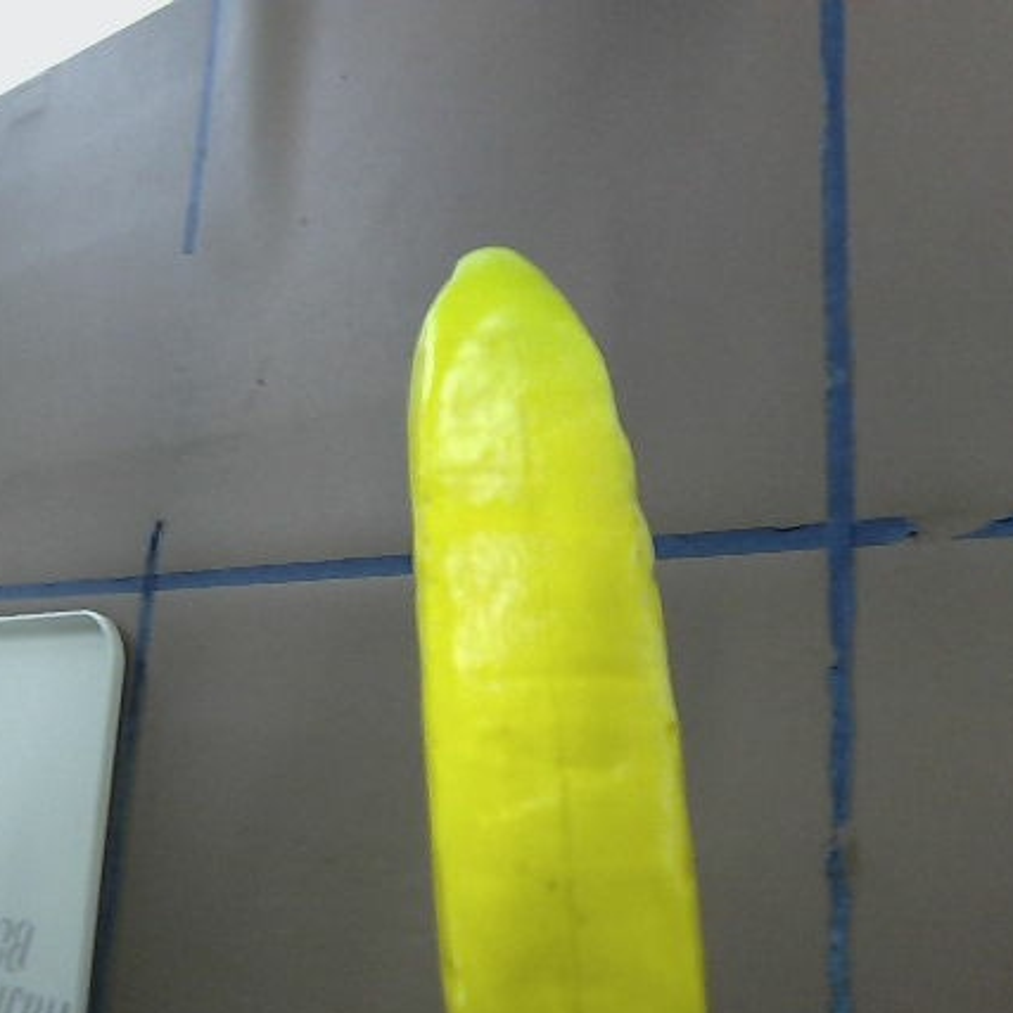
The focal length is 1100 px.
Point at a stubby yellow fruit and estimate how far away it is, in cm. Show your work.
Position in the image: (558, 807)
Edge pixels: (425, 709), (669, 686)
Apparent span = sqrt((669 - 425)^2 + (709 - 686)^2) = 245 px
Physical span ≈ 2.9 cm
Distance from the camera = focal length * physical span / apparent span = 1100 * 2.9 / 245 = 13.0 cm
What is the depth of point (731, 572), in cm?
43.2
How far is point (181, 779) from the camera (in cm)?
60.6
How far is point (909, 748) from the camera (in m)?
0.38
